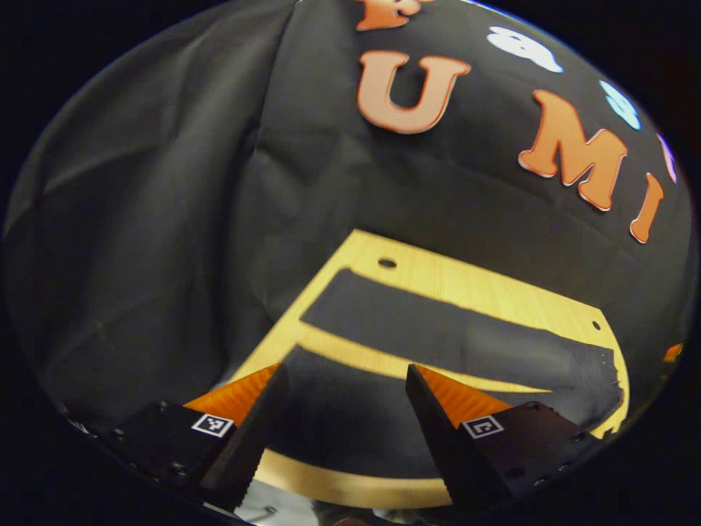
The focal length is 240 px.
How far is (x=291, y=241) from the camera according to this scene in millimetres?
851

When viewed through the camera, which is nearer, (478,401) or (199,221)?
(478,401)

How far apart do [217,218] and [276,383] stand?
0.638 meters

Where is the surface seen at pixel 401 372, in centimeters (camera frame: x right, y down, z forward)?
(8.7, 20.8, 34.8)

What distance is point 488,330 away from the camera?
1.514 feet

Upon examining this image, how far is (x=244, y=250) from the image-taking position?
29.63 inches

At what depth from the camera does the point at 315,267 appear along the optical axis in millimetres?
946

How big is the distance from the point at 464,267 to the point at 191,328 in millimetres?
951

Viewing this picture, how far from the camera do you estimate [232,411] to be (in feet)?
0.244

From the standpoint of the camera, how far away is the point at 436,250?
771 mm

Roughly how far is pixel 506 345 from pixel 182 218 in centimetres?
87.2

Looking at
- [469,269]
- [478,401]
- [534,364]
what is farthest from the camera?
[469,269]

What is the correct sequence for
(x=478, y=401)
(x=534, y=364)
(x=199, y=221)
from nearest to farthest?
(x=478, y=401) → (x=534, y=364) → (x=199, y=221)

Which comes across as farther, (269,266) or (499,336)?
(269,266)

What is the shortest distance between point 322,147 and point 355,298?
0.512 meters

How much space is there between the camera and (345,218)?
79.5 centimetres

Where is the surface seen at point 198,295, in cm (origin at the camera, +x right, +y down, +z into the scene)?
(-47.0, 11.1, 60.6)

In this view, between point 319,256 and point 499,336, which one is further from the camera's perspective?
point 319,256

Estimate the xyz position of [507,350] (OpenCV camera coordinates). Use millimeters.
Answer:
(353, 220, 404)

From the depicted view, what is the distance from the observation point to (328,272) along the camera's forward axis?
59.0 cm

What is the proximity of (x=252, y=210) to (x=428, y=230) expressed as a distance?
58.9cm

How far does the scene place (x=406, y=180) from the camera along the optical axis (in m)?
0.648

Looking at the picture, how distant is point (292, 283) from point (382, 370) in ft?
2.126
